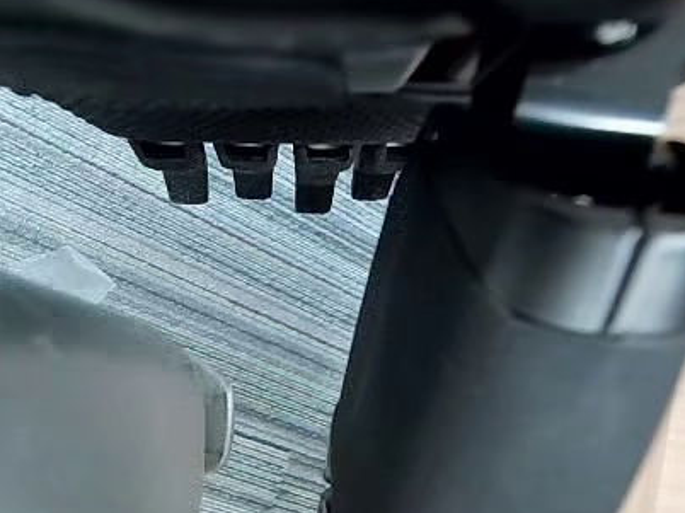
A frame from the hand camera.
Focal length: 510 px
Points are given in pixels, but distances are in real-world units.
Straight-line distance, point <16, 498> to point <229, 115>?
6.7cm

Straight-line distance, point <36, 450> to point <43, 479>?
0.5cm

Straight-line distance, point <247, 510> to point <600, 415>?
52.9cm

Which is farther out, point <247, 510> or point <43, 479>?
point <247, 510>

